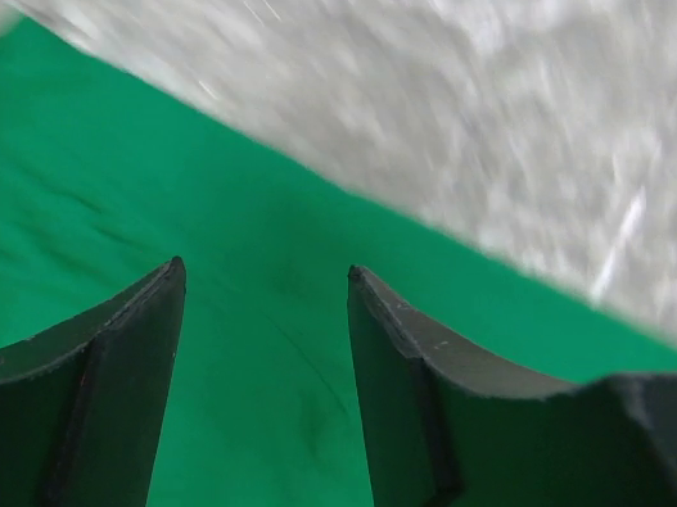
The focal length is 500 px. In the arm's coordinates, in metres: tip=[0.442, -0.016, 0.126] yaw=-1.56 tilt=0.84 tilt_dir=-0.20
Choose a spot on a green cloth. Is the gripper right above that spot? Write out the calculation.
Green cloth: pixel (79, 179)
Where the gripper would land: (226, 237)
Offset right in the picture ≈ -0.071 m
Offset up in the picture ≈ 0.029 m
Picture right, in the arm's axes = (cos(yaw), sin(yaw)) = (cos(-1.56), sin(-1.56)) = (0.011, -1.000)
Picture up, in the arm's axes = (-sin(yaw), cos(yaw)) = (1.000, 0.011)
Move = offset right × picture right + offset up × picture up = -0.071 × (0.011, -1.000) + 0.029 × (1.000, 0.011) = (0.028, 0.071) m
Target = tip + move = (0.442, -0.016) + (0.028, 0.071) = (0.470, 0.055) m
Distance to move = √(0.028² + 0.071²) = 0.076 m
Lined up (within 0.02 m)? 0.076 ≥ 0.02, so no
